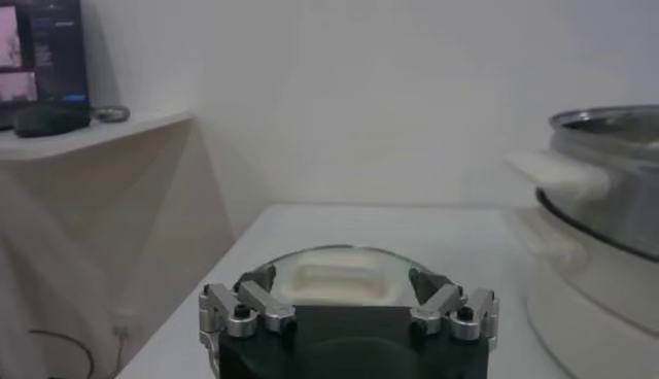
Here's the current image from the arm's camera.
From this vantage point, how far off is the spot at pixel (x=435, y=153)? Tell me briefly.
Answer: From the viewpoint of this photo, the spot at pixel (x=435, y=153) is 64.5 cm away.
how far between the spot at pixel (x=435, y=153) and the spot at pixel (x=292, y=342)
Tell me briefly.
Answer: The spot at pixel (x=435, y=153) and the spot at pixel (x=292, y=342) are 56.8 cm apart.
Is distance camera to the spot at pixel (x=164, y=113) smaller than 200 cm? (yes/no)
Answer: yes
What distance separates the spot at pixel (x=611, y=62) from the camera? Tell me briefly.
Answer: The camera sees the spot at pixel (x=611, y=62) at a depth of 54.9 cm.
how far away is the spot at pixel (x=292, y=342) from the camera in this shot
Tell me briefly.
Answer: In this image, the depth of the spot at pixel (x=292, y=342) is roughly 13.8 cm.
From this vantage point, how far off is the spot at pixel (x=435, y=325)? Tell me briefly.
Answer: From the viewpoint of this photo, the spot at pixel (x=435, y=325) is 14.7 cm away.
